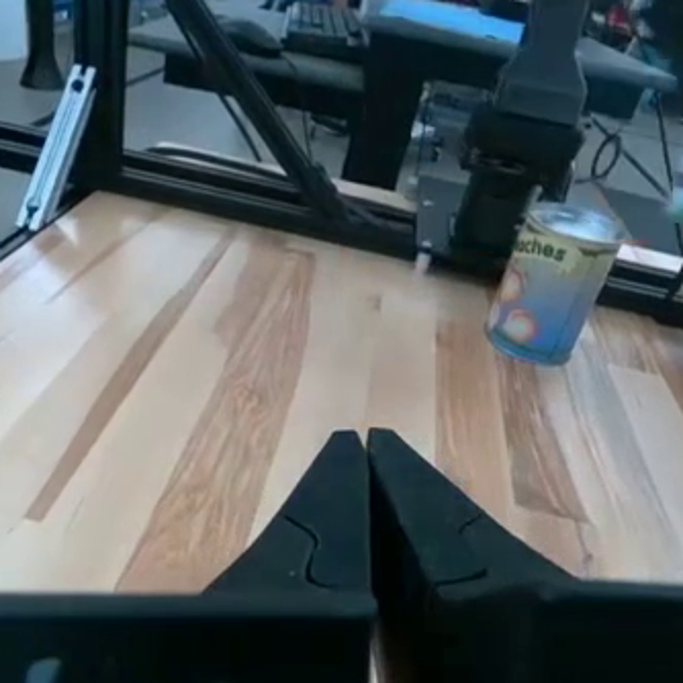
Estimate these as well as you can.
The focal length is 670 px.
The can at (569, 240) sits 44.1 cm from the camera.
Taking its longest dimension, the can at (569, 240) measures about 11.3 cm.
Measured across, the can at (569, 240) comes to 6.4 cm.
